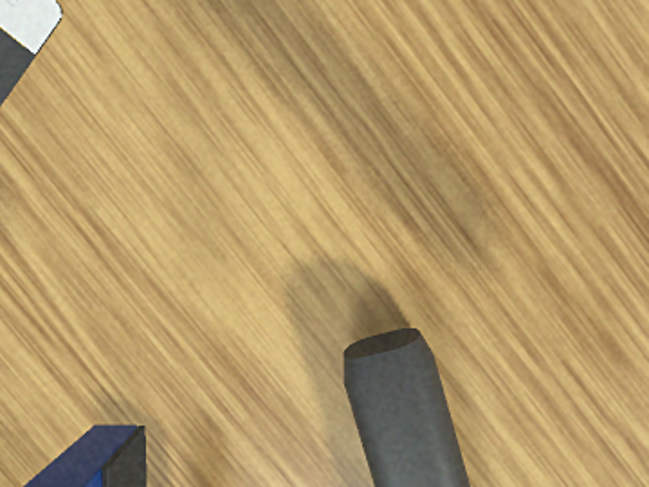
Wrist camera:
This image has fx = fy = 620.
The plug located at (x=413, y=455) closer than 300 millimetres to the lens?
yes
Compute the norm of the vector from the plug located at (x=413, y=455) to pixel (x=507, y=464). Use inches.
roughly 1.1 inches
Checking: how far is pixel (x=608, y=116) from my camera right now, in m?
roughly 0.129 metres
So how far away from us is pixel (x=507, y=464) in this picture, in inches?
roughly 5.9 inches
